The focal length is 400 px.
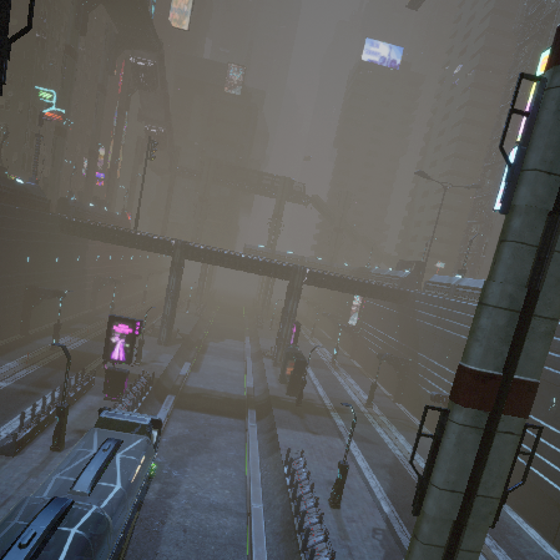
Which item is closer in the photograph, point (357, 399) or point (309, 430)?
point (309, 430)

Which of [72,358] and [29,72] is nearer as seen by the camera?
[72,358]

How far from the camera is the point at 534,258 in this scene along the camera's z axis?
38.2 feet

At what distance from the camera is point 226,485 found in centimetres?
2169

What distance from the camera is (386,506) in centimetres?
2118

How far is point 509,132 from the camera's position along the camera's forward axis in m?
56.1

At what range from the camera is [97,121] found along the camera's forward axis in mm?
59439

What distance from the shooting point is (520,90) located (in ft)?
183

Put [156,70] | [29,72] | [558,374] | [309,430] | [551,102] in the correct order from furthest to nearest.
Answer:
1. [156,70]
2. [29,72]
3. [309,430]
4. [558,374]
5. [551,102]

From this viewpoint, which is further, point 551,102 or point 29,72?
point 29,72

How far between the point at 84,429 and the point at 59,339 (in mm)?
19353

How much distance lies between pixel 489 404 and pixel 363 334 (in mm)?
47888

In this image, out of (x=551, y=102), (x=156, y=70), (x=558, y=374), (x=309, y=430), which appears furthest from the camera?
(x=156, y=70)

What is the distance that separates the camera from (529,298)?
10918 millimetres

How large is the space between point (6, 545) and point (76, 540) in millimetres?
1996

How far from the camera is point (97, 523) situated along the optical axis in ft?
37.3

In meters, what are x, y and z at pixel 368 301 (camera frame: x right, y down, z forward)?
(13.05, 3.57, 59.77)

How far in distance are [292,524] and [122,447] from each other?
9.16 metres

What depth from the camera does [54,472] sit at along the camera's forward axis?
58.7 ft

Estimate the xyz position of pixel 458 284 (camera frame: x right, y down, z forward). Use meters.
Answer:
(16.46, 0.75, 37.74)

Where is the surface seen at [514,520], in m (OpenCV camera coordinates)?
(13.91, 14.41, 22.75)

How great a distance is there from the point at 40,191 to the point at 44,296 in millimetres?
10375

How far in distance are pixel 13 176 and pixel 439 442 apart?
58929 millimetres
